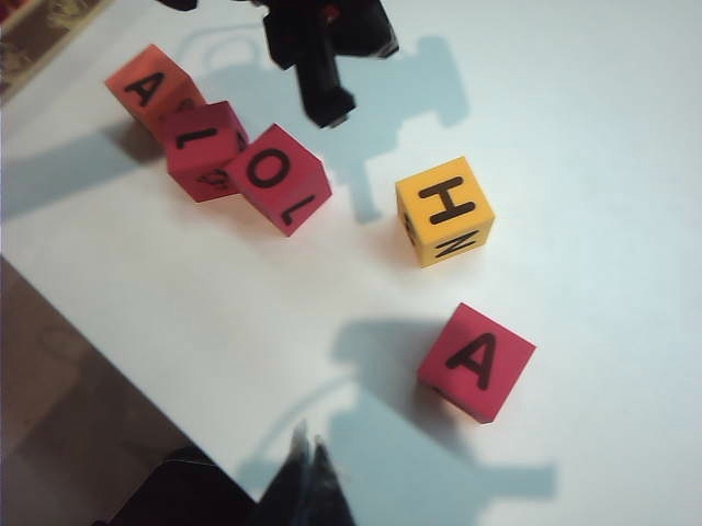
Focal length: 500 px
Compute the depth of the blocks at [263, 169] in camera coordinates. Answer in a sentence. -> I'd say 35.0 cm.
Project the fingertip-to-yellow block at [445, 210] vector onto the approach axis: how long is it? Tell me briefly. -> Roughly 23.3 cm.
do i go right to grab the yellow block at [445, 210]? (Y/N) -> Y
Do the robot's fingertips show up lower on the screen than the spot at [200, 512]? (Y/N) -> N.
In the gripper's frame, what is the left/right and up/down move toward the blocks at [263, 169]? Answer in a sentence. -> You'd move 6.2 cm to the left and 4.6 cm down.
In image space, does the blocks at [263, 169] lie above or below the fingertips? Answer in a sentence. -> The blocks at [263, 169] appears above the fingertips in the picture.
